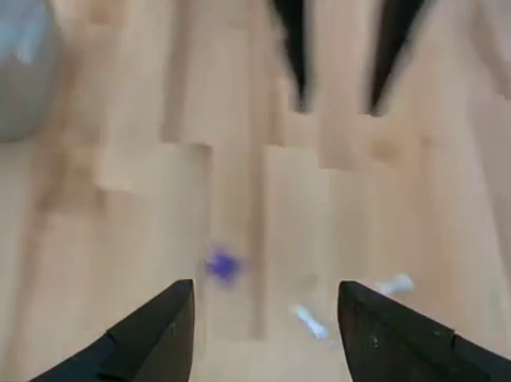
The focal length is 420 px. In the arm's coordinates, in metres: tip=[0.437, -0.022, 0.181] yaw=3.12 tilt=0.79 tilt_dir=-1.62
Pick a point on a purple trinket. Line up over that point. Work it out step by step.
Purple trinket: pixel (223, 264)
Where the gripper would land: (239, 374)
Offset right in the image ~ -0.012 m
Offset up in the image ~ 0.075 m
Image right, in the arm's axes = (cos(yaw), sin(yaw)) = (cos(3.12), sin(3.12)) = (-1.000, 0.022)
Image up, in the arm's axes = (-sin(yaw), cos(yaw)) = (-0.022, -1.000)
Move = offset right * image right + offset up * image up = -0.012 * (-1.000, 0.022) + 0.075 * (-0.022, -1.000) = (0.010, -0.075) m
Target = tip + move = (0.437, -0.022) + (0.010, -0.075) = (0.447, -0.097) m
Distance to move = sqrt(0.010**2 + (-0.075)**2) = 0.076 m
Lined up before moving (within 0.02 m)? 0.076 >= 0.02, so no
